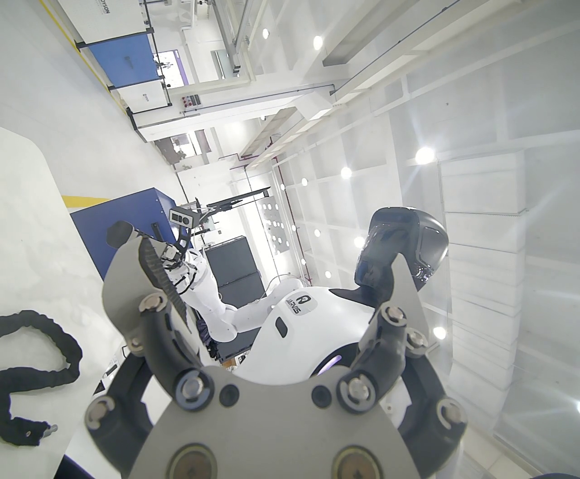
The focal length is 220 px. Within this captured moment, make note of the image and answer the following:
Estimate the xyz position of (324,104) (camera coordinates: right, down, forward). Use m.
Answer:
(0.824, -2.410, 3.689)

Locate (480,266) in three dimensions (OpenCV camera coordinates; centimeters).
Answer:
(252.9, 28.4, 255.7)

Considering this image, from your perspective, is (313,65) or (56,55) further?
(313,65)

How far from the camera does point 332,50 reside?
123.05 inches

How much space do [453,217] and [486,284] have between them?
925 mm

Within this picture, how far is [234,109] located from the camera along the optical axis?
13.396 feet

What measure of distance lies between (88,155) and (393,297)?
10.220 feet

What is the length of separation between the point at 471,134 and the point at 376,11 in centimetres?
190.0

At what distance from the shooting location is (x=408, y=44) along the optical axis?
7.238ft

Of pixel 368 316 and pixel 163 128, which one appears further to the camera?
pixel 163 128

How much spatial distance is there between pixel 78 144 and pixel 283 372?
2914mm

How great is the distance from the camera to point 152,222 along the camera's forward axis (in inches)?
33.74

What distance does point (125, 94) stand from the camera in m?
3.856

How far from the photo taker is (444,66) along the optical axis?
2.252 metres

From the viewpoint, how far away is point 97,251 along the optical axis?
0.794 m

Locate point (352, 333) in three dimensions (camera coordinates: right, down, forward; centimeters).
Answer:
(14.0, 16.7, 39.7)

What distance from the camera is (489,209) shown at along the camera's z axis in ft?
7.545

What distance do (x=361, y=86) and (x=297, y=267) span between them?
17.366 feet

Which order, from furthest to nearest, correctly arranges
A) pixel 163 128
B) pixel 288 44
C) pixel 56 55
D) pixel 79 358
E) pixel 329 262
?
pixel 329 262, pixel 163 128, pixel 288 44, pixel 56 55, pixel 79 358

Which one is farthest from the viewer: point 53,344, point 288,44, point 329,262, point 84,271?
point 329,262

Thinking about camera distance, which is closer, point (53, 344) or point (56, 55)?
point (53, 344)

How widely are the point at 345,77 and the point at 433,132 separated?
1.968 metres

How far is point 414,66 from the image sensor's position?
8.160ft
